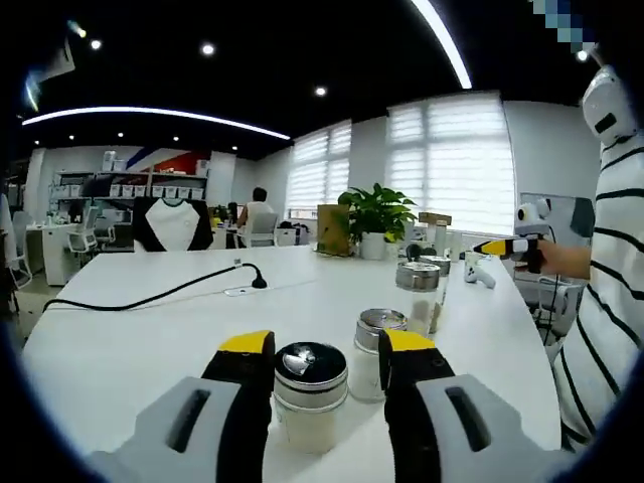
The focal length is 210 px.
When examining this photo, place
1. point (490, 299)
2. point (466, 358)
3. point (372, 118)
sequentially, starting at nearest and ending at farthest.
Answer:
point (466, 358)
point (490, 299)
point (372, 118)

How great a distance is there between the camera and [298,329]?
301mm

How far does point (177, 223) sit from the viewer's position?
0.867 metres

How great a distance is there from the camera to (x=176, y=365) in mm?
158

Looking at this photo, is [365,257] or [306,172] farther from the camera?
[306,172]

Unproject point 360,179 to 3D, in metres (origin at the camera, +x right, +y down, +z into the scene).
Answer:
(0.460, -0.865, 2.971)

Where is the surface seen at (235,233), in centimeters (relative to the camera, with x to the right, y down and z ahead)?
(-130.5, -7.3, 277.0)

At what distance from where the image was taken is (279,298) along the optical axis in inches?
16.71

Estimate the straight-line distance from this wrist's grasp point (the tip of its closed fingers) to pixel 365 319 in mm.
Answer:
57

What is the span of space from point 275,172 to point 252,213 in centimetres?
241.1

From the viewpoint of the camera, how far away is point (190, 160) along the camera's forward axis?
3.978 meters

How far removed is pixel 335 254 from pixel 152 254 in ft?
2.800

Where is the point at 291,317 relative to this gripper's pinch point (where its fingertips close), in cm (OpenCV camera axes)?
(-6.2, 8.3, 21.5)

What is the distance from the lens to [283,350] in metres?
0.111

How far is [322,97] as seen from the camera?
9.274 feet

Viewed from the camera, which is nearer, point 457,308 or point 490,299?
point 457,308

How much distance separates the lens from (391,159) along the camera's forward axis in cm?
264.6

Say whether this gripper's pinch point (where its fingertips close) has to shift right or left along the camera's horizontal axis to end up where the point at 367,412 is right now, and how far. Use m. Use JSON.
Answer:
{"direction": "right", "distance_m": 0.038}

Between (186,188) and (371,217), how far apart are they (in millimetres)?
4518

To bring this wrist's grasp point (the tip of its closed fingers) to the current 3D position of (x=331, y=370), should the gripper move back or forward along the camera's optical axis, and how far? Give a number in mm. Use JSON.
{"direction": "back", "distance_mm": 27}

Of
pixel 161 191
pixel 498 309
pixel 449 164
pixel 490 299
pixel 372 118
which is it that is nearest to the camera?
pixel 498 309

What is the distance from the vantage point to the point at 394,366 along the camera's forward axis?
65 mm

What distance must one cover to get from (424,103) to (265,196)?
260.7cm

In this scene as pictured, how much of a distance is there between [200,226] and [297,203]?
3.188 metres

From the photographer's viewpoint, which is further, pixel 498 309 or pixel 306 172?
pixel 306 172

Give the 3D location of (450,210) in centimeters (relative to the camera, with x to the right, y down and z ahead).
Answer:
(139.5, -32.6, 213.9)

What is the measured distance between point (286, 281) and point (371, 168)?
2.633 meters
